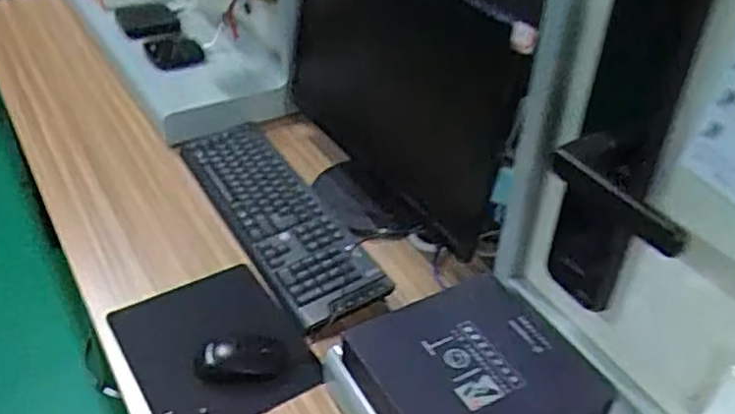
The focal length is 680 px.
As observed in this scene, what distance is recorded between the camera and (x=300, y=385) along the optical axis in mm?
793

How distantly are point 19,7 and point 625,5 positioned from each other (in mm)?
1489

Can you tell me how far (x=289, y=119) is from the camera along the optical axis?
125.7 centimetres

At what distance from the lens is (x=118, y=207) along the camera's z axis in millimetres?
1074

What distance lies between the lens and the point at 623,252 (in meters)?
0.667

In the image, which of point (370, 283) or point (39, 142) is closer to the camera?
point (370, 283)

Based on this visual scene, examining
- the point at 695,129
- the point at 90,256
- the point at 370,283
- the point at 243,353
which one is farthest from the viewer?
the point at 90,256

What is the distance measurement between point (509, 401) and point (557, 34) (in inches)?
14.38

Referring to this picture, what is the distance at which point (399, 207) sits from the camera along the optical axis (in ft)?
3.246

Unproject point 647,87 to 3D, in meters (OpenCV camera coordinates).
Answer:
(0.250, -0.107, 0.607)

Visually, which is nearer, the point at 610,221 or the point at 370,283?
the point at 610,221

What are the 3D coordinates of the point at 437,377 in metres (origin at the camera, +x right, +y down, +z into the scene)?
(0.071, 0.171, 0.685)

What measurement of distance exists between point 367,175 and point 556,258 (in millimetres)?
330

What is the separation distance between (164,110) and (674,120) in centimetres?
93.9

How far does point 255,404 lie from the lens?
0.773 meters

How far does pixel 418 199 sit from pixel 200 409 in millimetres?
413

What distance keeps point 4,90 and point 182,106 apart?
0.363m

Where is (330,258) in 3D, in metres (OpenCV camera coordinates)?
(-0.051, 0.070, 0.936)

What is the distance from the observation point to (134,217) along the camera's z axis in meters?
1.052

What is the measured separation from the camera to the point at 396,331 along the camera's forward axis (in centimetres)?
74.1

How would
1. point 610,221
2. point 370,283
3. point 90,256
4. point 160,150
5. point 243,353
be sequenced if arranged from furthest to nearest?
1. point 160,150
2. point 90,256
3. point 370,283
4. point 243,353
5. point 610,221

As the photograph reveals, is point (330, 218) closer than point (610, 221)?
No

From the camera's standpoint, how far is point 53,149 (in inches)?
45.38
